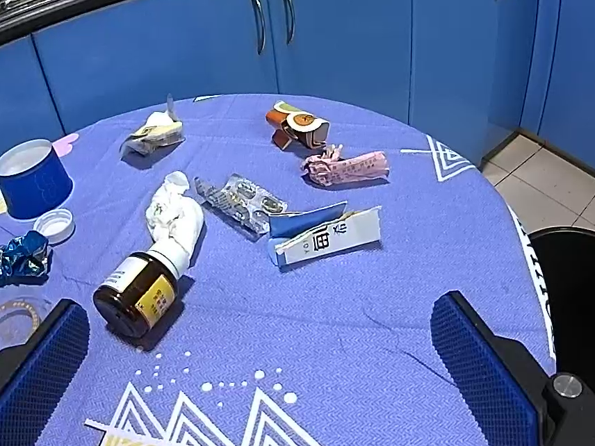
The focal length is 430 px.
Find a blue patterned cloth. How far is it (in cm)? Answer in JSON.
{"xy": [330, 366], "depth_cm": 23.8}
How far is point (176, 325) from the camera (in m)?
0.28
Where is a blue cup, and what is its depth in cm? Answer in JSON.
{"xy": [33, 178], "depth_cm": 37.4}
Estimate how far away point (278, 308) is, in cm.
28.0
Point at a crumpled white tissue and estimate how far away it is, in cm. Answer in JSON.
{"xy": [177, 217], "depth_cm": 33.6}
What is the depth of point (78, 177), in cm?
44.3
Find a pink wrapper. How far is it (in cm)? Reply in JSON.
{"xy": [347, 168], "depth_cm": 36.7}
